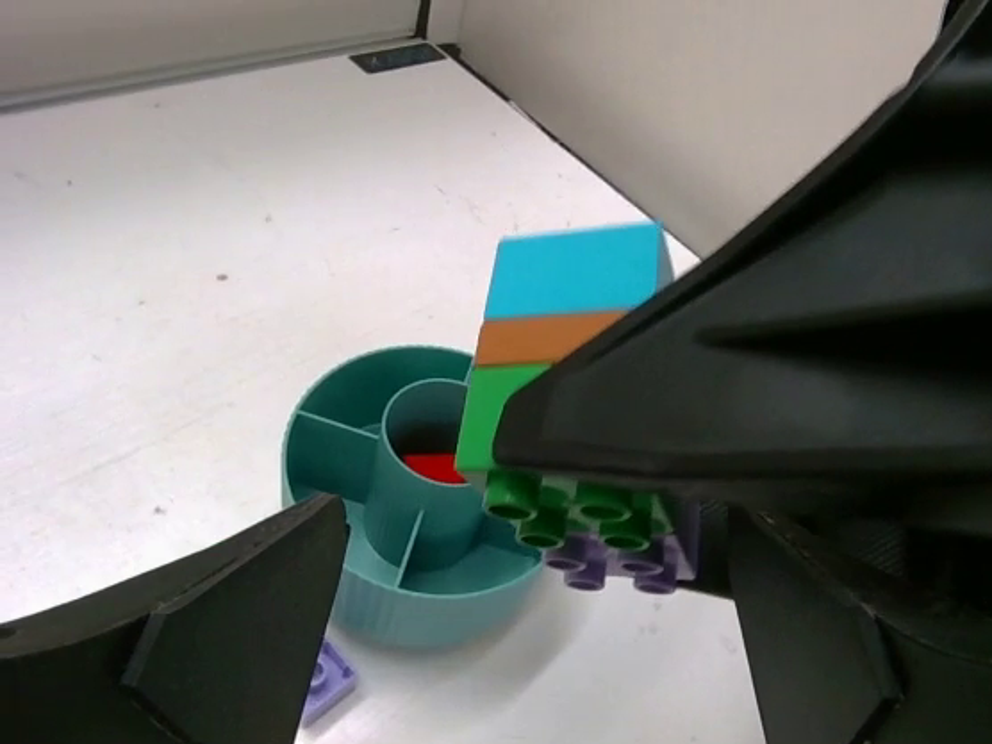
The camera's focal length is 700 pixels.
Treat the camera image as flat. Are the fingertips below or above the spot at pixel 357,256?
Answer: Below.
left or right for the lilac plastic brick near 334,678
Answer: left
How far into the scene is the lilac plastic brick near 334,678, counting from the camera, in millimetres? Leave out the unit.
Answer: 358
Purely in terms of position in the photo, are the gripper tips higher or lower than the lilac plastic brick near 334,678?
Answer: Higher.
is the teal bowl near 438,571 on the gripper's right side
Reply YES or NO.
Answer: NO.
